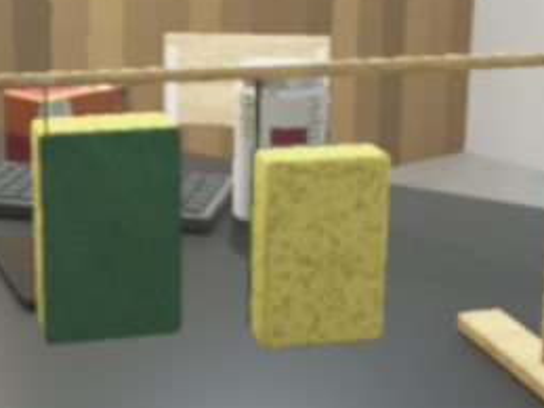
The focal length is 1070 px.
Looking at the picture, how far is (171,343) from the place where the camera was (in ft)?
2.268

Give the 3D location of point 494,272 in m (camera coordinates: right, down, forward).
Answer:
(0.166, 0.050, 0.836)

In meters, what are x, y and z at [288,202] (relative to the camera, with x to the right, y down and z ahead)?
(0.008, -0.001, 0.545)

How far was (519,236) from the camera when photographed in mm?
919

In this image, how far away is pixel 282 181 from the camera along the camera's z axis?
54.1cm

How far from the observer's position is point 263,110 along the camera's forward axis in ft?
2.898

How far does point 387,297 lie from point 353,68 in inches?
10.20

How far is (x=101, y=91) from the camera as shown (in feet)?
3.595

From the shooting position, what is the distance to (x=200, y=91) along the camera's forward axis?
2758 millimetres

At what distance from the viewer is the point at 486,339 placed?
2.278ft

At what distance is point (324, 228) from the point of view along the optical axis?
55.5 cm

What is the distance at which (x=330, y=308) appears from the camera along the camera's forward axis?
1.867ft

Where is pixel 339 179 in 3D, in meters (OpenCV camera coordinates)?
(0.034, -0.012, 0.549)
